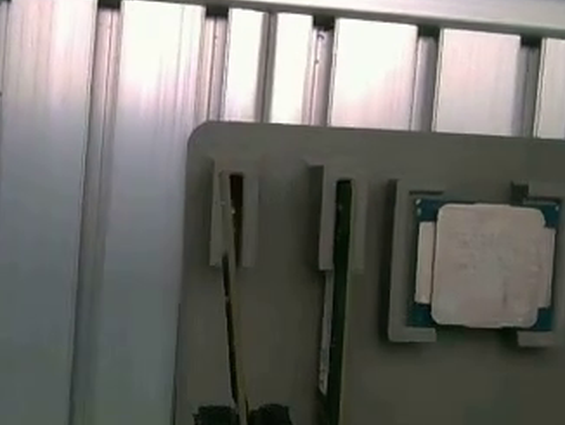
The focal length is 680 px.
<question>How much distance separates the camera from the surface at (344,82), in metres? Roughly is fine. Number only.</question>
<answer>0.26</answer>
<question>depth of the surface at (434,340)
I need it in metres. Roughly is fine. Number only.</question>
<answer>0.25</answer>
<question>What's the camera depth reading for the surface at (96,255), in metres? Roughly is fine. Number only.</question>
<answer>0.25</answer>
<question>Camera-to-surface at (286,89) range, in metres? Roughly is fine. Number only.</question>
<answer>0.26</answer>
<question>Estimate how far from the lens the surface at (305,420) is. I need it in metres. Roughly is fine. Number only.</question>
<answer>0.25</answer>
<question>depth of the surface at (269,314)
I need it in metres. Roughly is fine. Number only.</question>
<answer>0.25</answer>
